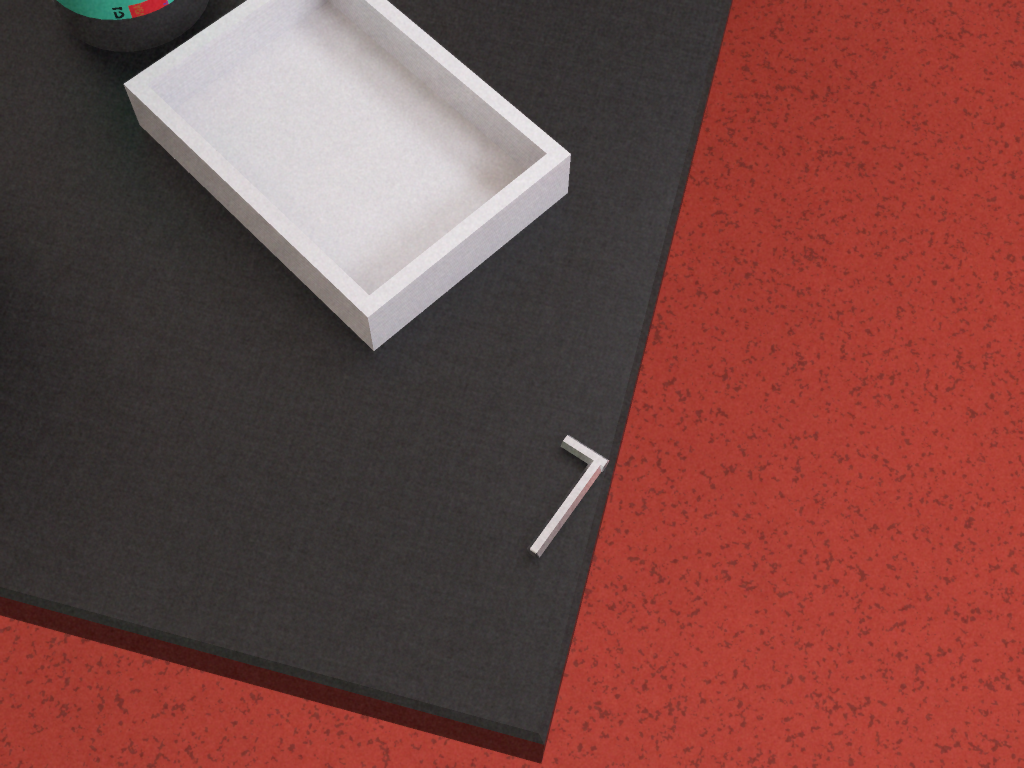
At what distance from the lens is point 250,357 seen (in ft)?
1.23

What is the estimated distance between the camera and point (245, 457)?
0.36 m

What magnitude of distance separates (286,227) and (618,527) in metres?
0.75

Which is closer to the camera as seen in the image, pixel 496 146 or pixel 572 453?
pixel 572 453

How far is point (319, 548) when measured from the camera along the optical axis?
35.1cm

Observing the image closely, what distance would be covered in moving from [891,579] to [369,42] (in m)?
0.79

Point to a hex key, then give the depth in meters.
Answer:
(571, 496), 0.354 meters

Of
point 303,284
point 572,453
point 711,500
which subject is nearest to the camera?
point 572,453

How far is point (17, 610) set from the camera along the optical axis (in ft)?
1.17

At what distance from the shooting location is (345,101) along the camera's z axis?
412 millimetres

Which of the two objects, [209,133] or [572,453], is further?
[209,133]

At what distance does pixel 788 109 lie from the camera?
1279 millimetres

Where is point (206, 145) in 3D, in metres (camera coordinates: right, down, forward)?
(-0.089, -0.069, 0.384)

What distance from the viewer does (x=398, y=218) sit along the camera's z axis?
0.39 meters

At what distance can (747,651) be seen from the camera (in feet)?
3.42

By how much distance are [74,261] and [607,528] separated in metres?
0.74

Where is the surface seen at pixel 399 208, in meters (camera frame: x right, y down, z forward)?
(-0.034, -0.052, 0.395)

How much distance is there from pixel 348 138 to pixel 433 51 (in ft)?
0.12
